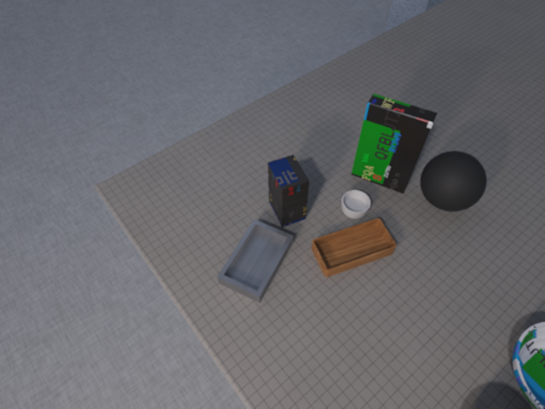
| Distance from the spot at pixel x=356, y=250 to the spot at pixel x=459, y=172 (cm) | 12 |
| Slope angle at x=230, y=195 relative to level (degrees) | 0 |
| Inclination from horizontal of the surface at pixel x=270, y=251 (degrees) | 0 |
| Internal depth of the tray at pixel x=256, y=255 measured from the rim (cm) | 1 |
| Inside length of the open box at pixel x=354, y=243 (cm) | 7 |
